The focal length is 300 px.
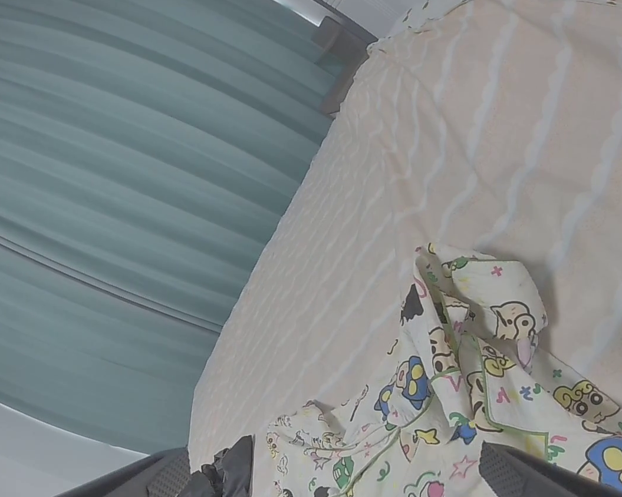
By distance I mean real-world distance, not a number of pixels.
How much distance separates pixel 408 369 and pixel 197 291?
1.655 meters

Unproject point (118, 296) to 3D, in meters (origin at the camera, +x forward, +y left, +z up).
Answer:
(1.622, 1.139, -0.249)

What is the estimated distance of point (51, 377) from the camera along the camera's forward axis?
1.717 metres

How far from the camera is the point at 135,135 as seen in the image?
137.5 centimetres

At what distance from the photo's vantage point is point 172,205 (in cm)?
153.2

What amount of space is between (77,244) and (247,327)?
3.949 ft

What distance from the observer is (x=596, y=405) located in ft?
0.455

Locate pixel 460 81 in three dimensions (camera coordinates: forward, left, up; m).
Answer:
(0.347, -0.185, 0.219)

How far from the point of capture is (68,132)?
1.286 metres

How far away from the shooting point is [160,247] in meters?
1.592

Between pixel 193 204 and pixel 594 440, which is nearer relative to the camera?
pixel 594 440

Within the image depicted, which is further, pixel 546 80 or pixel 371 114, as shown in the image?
pixel 371 114

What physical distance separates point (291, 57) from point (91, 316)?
1862 mm

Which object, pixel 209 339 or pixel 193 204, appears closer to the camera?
pixel 193 204

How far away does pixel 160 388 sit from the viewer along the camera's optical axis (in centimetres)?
193.9

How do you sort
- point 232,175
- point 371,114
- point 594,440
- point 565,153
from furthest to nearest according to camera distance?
point 232,175
point 371,114
point 565,153
point 594,440

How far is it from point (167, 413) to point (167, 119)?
2.041m

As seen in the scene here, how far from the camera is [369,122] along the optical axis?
641mm

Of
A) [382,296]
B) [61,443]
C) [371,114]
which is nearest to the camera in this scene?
[382,296]

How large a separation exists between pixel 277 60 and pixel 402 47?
1100 mm

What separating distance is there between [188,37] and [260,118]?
0.533 m

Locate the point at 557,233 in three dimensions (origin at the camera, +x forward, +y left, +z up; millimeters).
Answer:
(225, -217, 21)

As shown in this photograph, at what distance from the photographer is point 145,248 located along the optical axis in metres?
1.579
